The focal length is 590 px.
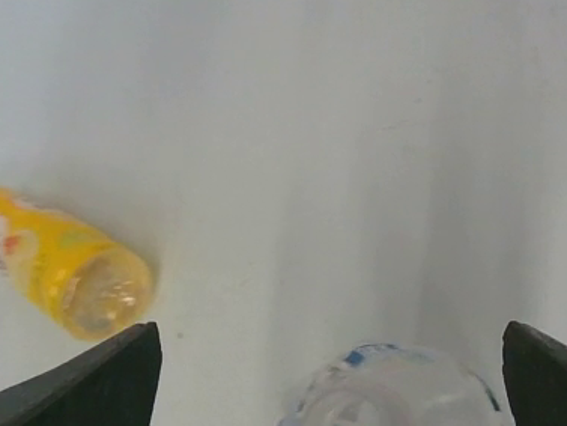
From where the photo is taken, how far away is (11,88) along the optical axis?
0.61m

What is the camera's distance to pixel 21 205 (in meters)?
0.45

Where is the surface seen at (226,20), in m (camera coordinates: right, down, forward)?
(-0.047, -0.162, 0.520)

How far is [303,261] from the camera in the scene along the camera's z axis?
1.299ft

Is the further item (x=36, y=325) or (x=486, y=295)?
(x=36, y=325)

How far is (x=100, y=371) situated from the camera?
0.11 m

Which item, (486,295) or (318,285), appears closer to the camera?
(486,295)

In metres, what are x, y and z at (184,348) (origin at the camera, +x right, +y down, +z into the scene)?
(-0.068, 0.094, 0.408)

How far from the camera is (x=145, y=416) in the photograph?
0.14 m

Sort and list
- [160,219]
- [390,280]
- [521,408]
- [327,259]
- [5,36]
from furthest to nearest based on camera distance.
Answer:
[5,36], [160,219], [327,259], [390,280], [521,408]

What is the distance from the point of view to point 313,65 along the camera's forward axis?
46.0 cm

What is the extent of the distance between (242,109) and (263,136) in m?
0.04

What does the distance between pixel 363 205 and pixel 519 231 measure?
0.10 m

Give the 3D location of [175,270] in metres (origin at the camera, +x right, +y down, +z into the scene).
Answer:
(-0.079, 0.043, 0.438)

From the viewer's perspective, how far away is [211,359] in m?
0.40

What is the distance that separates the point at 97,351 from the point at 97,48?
1.655 ft

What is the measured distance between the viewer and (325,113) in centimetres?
43.7

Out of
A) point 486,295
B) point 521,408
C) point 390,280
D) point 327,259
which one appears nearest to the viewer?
point 521,408

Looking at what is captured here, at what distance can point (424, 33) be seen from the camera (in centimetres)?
42.9

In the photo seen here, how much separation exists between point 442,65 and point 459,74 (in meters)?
0.01

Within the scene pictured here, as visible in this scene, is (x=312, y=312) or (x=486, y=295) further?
(x=312, y=312)

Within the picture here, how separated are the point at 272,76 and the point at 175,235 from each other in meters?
0.14

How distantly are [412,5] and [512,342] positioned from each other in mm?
358
